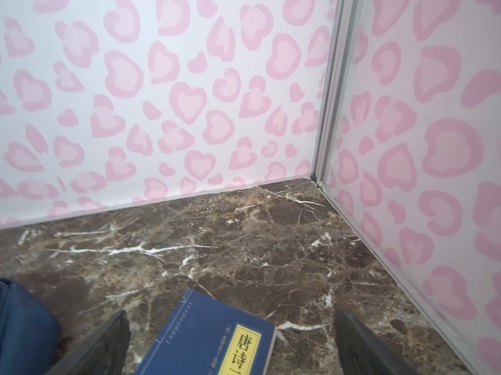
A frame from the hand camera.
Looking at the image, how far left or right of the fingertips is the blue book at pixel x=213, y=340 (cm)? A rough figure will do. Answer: 2 left
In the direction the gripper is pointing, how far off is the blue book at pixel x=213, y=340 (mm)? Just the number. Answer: 85
